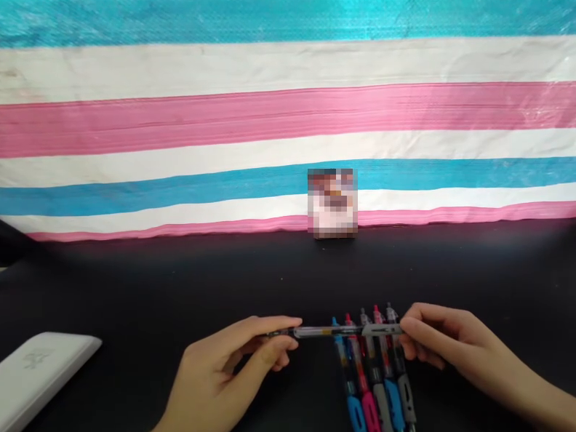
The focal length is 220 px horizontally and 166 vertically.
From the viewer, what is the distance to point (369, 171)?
0.346m

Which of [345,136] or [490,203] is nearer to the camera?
[345,136]

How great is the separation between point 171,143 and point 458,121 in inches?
14.97

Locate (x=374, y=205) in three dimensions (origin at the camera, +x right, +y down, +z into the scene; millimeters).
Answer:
(157, -25, 383)

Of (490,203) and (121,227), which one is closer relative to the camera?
(490,203)

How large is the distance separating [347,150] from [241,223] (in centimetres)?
26.1

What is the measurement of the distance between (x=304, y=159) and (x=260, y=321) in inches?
10.62

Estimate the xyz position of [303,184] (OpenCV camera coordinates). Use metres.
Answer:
(0.027, -0.070, 0.379)

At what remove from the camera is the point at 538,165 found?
0.278m

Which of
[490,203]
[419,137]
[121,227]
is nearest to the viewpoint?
[419,137]

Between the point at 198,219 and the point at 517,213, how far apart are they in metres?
0.627

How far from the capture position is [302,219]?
0.436 meters

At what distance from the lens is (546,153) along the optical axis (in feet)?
0.855

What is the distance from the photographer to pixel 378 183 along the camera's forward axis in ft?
1.185

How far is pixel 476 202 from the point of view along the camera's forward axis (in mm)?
353

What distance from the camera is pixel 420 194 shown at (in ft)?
1.173

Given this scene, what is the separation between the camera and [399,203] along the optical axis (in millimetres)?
375

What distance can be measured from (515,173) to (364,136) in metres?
0.270

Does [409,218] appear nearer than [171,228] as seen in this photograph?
Yes

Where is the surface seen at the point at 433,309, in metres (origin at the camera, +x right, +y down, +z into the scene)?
(0.144, 0.123, 0.207)

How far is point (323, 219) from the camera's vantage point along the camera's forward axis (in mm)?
408

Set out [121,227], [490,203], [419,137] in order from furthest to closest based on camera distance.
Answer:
[121,227] > [490,203] > [419,137]

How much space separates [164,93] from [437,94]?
316mm
